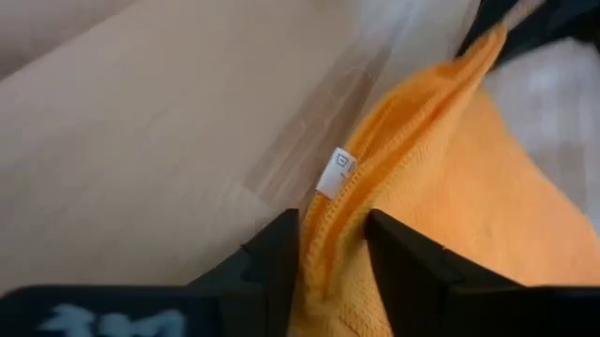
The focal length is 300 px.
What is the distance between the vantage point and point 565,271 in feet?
0.581

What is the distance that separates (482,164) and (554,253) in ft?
0.251

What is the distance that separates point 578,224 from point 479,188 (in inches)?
4.12

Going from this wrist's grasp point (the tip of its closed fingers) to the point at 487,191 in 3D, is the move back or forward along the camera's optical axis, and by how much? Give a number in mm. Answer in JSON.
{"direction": "forward", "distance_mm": 43}

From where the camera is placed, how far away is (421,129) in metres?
0.122

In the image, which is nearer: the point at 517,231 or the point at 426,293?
the point at 426,293

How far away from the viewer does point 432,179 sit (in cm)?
13.0

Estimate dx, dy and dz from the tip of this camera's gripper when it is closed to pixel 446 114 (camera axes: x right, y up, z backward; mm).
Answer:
(50, 42, -17)

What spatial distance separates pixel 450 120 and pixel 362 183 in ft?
0.176

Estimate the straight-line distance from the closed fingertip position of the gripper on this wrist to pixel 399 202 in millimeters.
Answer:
28

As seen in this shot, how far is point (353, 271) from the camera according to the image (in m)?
0.099

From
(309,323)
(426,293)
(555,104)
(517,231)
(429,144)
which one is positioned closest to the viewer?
(426,293)

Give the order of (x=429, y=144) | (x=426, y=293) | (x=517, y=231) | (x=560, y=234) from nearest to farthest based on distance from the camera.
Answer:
(x=426, y=293) < (x=429, y=144) < (x=517, y=231) < (x=560, y=234)

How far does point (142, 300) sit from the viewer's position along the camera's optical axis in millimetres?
35

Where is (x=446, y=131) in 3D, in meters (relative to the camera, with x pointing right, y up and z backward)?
(0.062, 0.016, -0.130)

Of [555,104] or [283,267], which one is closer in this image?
[283,267]

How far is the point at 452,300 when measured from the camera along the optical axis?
56 mm

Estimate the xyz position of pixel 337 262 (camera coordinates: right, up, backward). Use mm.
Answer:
(11, -29, -96)

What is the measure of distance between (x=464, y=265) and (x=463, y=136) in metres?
0.105

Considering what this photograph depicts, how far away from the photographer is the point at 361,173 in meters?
0.108

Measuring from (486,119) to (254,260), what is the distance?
0.521 ft

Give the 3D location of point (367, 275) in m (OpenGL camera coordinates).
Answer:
(0.022, -0.035, -0.102)

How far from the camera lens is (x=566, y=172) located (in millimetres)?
234

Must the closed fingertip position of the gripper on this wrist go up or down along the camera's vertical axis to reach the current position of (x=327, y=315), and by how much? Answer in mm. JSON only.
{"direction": "down", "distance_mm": 26}

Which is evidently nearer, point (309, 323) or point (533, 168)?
point (309, 323)

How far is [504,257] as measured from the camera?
0.148m
